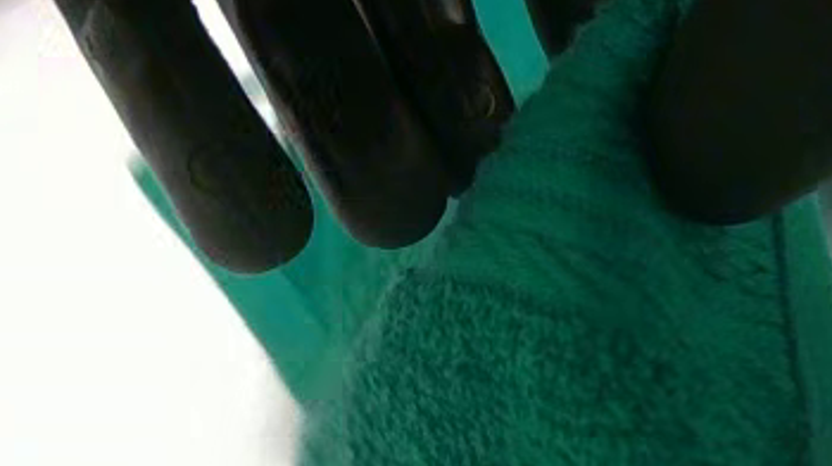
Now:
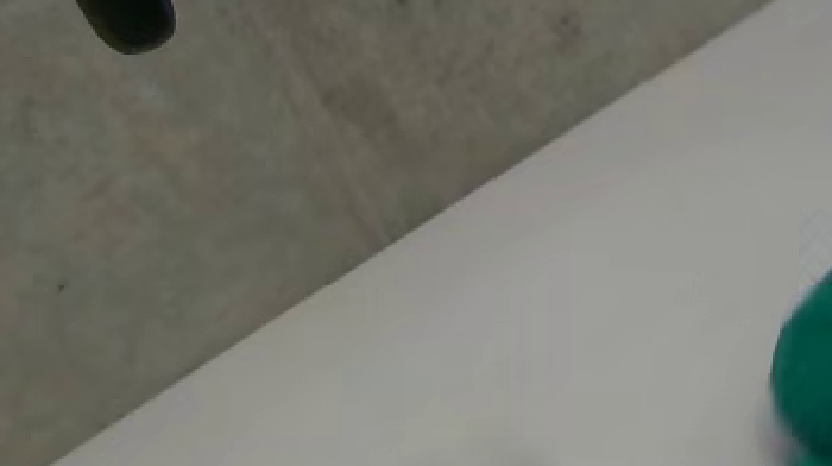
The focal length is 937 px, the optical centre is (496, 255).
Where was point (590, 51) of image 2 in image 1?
out of view
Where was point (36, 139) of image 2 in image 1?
out of view
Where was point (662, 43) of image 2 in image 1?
out of view
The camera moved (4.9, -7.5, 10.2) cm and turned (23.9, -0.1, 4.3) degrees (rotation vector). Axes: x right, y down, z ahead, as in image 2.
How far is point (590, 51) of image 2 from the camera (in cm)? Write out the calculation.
Match in image 1: out of view, so can't triangulate
Estimated depth ≈ 75.6 cm
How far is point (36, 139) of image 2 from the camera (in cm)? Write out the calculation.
Match in image 1: out of view, so can't triangulate
Estimated depth ≈ 60.5 cm
